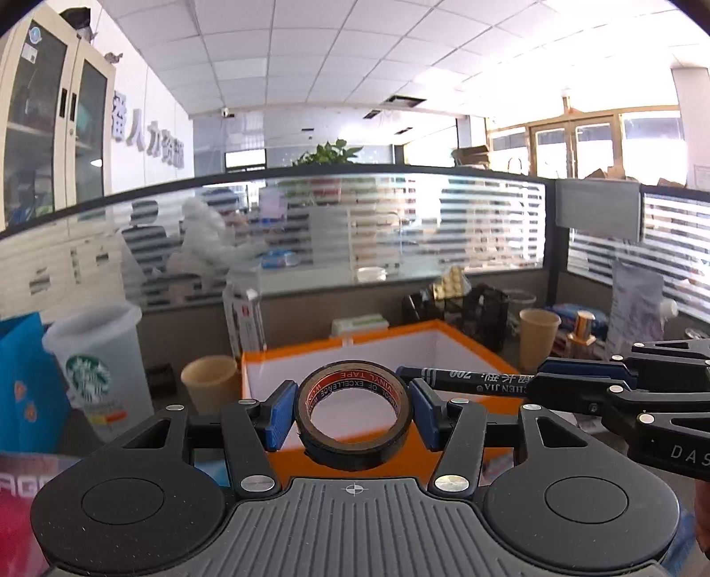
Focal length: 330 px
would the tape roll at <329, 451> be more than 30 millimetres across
yes
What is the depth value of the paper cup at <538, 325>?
About 48.6 centimetres from the camera.
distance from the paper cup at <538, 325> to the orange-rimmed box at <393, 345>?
~24.9 centimetres
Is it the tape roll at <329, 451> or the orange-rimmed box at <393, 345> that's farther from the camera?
The orange-rimmed box, by depth.
